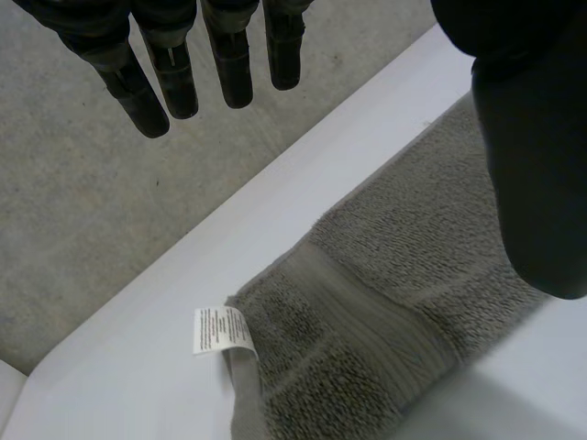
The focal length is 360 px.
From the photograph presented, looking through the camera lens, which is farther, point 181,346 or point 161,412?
point 181,346

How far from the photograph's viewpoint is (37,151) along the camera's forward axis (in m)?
0.529

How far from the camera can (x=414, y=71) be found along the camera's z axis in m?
0.602

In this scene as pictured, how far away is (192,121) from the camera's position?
0.615 meters

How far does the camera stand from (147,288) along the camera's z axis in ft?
1.748

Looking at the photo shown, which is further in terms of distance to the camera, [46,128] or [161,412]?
[46,128]

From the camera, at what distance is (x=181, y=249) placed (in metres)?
0.581

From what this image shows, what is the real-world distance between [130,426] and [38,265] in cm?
39.9

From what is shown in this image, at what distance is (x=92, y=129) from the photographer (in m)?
0.554

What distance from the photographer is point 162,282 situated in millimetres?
508

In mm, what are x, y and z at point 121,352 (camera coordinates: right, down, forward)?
(-194, 146, 402)

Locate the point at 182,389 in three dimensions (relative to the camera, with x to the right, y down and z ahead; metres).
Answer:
(-0.087, 0.129, 0.277)

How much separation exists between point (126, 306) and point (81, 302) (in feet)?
0.421

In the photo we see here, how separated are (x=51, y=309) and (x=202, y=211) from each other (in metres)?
0.286

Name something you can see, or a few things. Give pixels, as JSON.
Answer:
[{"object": "white label", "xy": [220, 331]}]

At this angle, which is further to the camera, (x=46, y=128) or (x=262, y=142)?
(x=262, y=142)

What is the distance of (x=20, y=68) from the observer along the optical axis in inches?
19.87

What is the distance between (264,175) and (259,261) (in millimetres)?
288
